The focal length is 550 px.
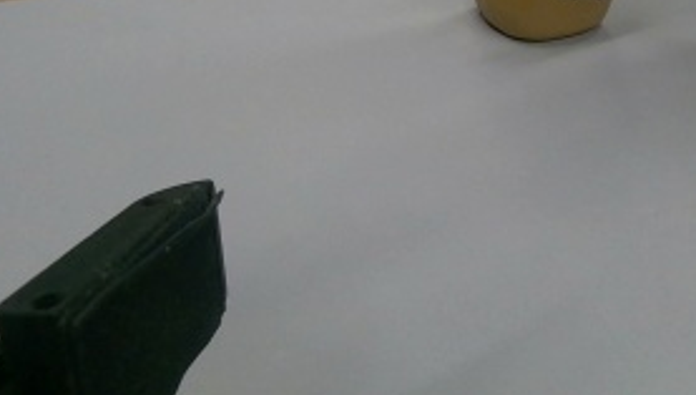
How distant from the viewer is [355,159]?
23.6 centimetres

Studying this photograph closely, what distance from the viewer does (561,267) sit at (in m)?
0.189

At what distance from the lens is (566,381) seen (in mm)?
159

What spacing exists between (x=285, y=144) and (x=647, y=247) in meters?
0.154

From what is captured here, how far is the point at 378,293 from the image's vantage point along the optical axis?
7.32 inches

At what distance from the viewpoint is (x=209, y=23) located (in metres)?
0.330

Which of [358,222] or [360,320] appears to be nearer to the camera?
[360,320]

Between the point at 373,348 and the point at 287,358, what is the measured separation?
0.085 ft

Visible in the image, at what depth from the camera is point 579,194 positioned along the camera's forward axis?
216 mm

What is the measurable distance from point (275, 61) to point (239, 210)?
4.41 inches

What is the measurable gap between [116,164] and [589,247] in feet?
0.631

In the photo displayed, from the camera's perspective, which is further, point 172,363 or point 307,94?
point 307,94

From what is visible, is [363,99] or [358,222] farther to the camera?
[363,99]

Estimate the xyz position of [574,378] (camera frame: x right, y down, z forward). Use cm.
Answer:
(6.8, 5.5, 16.0)

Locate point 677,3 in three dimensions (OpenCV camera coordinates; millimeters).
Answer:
(228, -134, 346)

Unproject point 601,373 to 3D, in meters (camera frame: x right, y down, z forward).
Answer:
(0.077, 0.054, 0.160)

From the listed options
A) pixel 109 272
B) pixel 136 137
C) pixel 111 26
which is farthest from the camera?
pixel 111 26

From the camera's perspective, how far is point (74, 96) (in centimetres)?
27.5

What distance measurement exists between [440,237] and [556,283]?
4.4cm

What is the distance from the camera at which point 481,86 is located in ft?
0.902

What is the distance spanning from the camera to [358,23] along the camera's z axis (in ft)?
1.074

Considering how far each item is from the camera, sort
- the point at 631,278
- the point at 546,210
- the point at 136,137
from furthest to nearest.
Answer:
the point at 136,137, the point at 546,210, the point at 631,278
